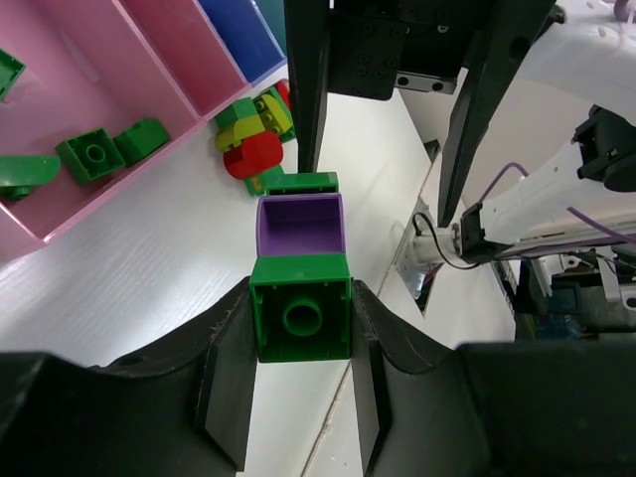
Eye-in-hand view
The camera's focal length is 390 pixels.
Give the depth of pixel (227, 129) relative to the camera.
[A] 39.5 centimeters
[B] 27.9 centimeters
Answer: A
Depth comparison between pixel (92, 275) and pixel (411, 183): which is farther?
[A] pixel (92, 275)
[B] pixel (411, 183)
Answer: B
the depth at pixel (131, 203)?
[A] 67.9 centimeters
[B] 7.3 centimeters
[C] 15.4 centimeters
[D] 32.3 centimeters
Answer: D
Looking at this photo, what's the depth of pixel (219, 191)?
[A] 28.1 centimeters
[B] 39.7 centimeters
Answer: B
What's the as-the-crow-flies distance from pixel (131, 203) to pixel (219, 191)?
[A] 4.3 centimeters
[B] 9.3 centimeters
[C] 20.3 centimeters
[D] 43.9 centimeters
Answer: B
